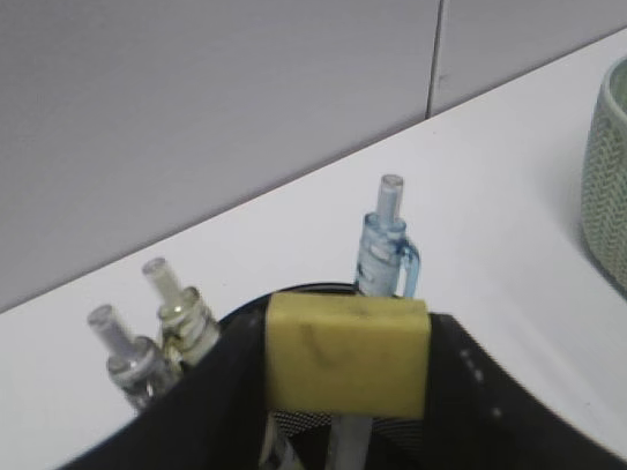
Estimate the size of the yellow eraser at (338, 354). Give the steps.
Physical size ≈ 3.1 cm
Endpoints: (266, 350), (427, 359)
Apparent size = √((427 - 266)² + (359 - 350)²) = 161 px
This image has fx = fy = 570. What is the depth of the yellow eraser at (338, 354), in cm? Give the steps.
Distance = focal length × physical size / apparent size = 570 × 3.1 / 161 = 11.0 cm
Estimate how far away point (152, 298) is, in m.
0.271
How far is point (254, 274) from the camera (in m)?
0.279
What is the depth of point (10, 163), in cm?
22.9
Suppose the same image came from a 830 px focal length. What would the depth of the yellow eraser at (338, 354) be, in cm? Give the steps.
Distance = focal length × physical size / apparent size = 830 × 3.1 / 161 = 16.0 cm
